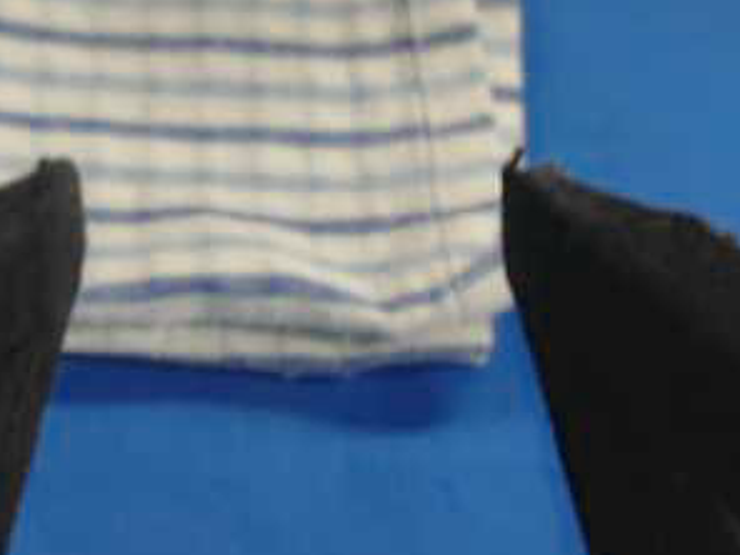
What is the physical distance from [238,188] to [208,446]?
0.07 meters

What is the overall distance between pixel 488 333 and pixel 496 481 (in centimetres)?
3.3

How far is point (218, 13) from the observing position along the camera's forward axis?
0.42 m

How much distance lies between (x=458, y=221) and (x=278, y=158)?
0.05 meters

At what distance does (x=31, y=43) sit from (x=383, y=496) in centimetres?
14.7

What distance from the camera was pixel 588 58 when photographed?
0.43m

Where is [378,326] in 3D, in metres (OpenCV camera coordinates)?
(0.002, 0.011, 0.364)

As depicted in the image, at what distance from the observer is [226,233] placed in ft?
1.22

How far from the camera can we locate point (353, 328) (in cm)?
36.4

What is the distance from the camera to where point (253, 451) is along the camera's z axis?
358 millimetres

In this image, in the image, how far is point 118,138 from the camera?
391mm

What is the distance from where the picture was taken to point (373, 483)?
0.36m

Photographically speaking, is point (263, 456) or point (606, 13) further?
point (606, 13)

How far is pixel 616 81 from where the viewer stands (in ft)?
1.41

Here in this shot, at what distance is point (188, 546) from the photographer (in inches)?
13.52

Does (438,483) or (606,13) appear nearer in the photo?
(438,483)

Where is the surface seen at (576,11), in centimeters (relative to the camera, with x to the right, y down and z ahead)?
(5.7, -7.3, 44.0)

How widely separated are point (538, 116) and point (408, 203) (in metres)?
0.05

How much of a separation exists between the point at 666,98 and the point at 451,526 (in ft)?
0.46

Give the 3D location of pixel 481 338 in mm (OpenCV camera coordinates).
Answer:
(25, 14, 368)
